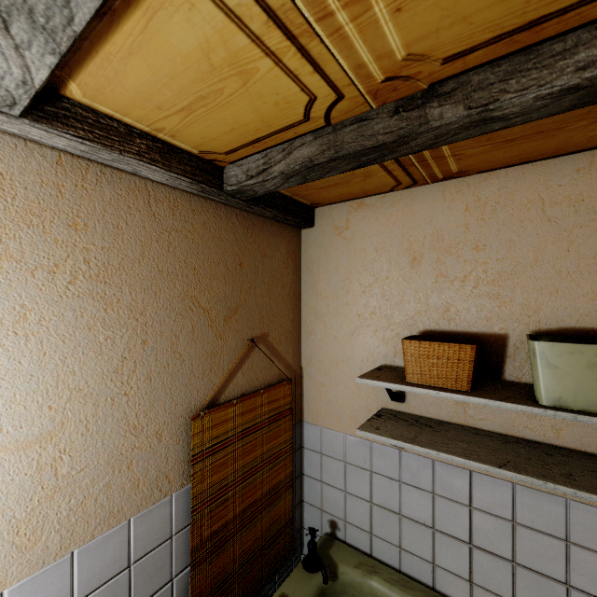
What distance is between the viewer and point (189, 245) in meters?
1.37

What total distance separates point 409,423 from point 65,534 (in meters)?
1.44

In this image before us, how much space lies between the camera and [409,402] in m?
1.66

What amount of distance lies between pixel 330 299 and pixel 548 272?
3.61 feet

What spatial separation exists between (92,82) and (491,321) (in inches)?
69.6

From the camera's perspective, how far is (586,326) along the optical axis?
1237 mm

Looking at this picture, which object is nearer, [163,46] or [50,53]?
[50,53]

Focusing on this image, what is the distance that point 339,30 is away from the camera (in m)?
0.68

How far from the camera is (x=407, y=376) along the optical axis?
1.39 metres

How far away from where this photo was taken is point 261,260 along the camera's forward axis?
5.76ft

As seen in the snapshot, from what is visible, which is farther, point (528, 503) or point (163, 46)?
point (528, 503)

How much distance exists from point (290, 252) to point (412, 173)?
0.86 metres

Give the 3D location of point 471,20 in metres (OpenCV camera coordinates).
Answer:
(0.38, -0.61, 0.65)

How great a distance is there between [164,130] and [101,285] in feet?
1.99

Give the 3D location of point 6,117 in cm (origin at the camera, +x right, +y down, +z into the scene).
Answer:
(-78, -49, 80)

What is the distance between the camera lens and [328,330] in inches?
76.9

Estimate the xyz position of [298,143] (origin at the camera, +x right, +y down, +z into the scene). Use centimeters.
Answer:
(0, -59, 113)

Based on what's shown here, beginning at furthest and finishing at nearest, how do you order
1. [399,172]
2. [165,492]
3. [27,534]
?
[399,172] > [165,492] > [27,534]

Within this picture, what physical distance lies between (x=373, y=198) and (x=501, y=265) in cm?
77

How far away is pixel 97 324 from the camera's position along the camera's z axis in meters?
1.06

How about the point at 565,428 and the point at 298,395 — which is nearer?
the point at 565,428

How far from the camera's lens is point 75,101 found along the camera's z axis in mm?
919

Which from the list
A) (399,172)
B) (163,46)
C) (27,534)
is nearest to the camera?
(163,46)
